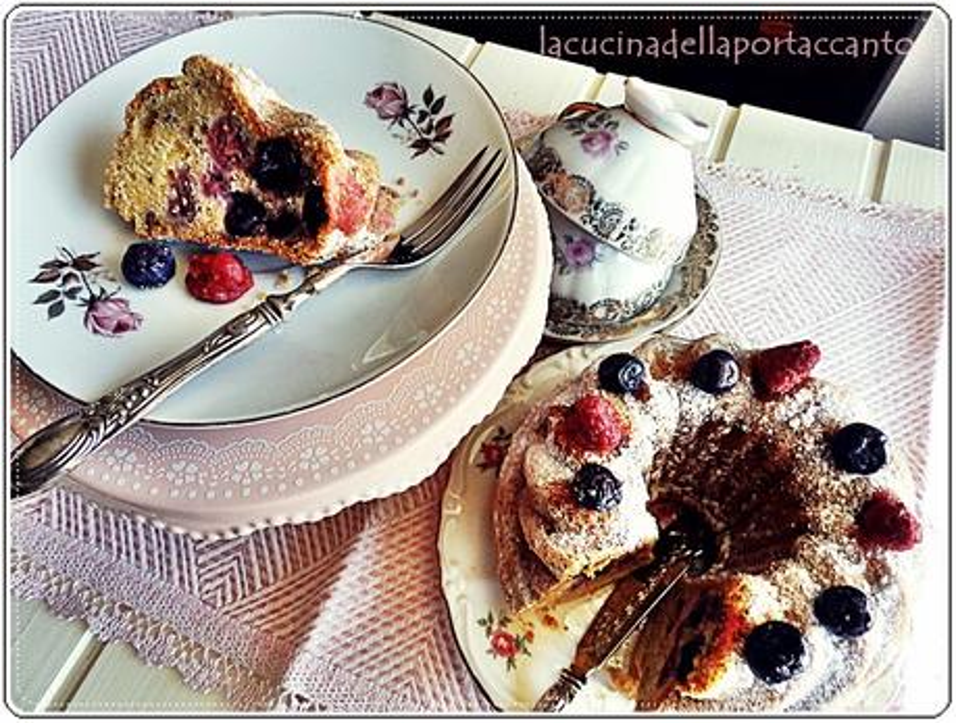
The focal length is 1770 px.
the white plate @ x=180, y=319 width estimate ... 195 millimetres
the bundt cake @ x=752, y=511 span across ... 154 millimetres
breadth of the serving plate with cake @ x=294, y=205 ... 200 millimetres
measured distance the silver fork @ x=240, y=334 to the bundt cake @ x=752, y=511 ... 204 millimetres
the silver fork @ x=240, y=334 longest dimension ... 200 millimetres
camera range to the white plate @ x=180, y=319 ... 642 millimetres
